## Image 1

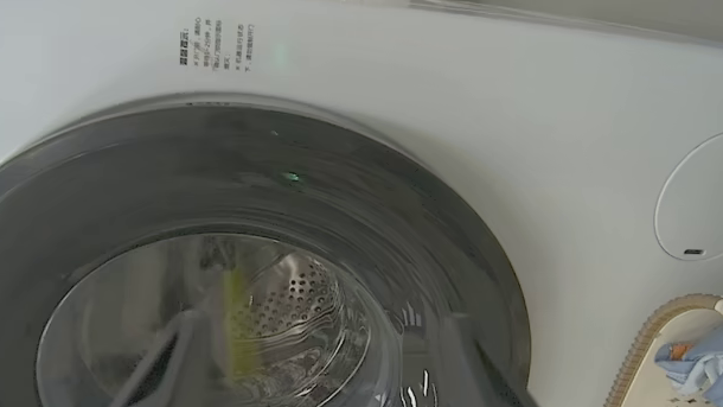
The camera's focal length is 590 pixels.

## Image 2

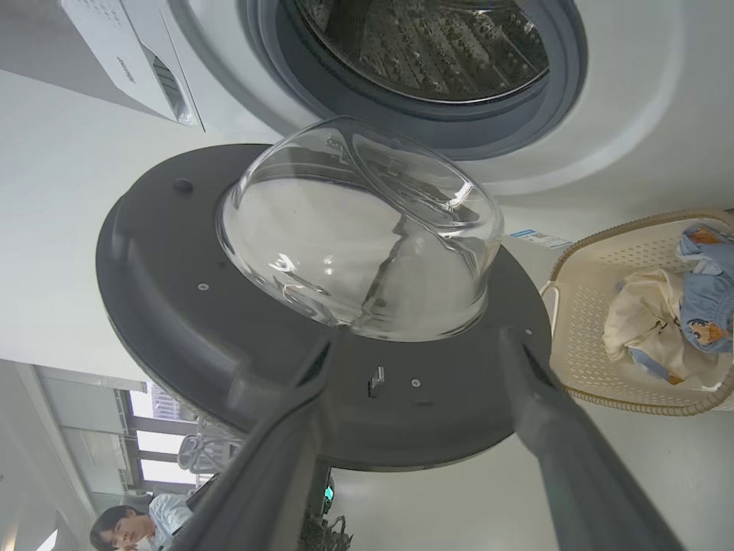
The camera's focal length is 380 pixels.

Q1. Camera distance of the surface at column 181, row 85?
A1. It's 44.3cm away.

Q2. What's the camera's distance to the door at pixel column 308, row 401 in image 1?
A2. Estimated at 49.3cm.

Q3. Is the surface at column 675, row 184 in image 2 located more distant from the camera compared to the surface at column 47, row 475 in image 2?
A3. Nope

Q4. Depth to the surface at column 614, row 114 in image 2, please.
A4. Its depth is about 30.6cm.

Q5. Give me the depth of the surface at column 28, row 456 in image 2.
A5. Roughly 336.0cm from the viewpoint.

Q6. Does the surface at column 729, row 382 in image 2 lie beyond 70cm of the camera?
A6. Nope

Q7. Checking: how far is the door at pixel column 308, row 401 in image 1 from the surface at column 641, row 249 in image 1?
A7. The distance is about 29.7cm.

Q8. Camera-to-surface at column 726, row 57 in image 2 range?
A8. Somewhere near 20.7cm.

